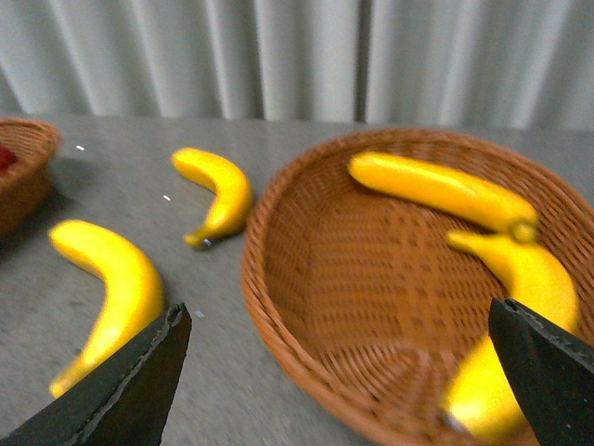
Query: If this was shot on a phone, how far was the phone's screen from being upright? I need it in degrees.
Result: 36°
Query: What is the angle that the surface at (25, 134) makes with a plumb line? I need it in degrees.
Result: 35°
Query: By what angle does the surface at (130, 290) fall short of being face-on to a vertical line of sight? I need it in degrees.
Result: 11°
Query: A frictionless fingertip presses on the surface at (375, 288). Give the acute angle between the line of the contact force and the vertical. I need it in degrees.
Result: 1°
